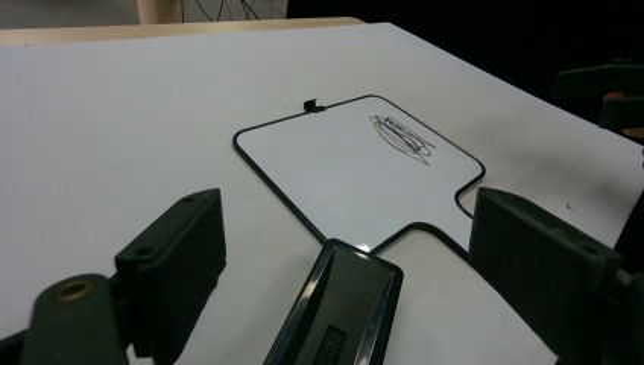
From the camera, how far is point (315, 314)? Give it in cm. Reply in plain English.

Point (315, 314) appears at a camera distance of 15.9 cm.

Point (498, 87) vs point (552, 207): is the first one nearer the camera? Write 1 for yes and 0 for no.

0

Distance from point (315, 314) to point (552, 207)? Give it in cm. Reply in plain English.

The vector from point (552, 207) to point (315, 314) has a length of 27.8 cm.

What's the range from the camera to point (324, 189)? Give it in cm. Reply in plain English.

From the lens, point (324, 189) is about 26.2 cm away.

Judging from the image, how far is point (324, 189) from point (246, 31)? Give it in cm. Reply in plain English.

Going straight from point (324, 189) to point (246, 31) covers 35.0 cm.

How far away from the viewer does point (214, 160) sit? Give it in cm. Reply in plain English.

The depth of point (214, 160) is 26.6 cm.

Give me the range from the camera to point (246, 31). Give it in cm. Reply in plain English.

The depth of point (246, 31) is 49.5 cm.

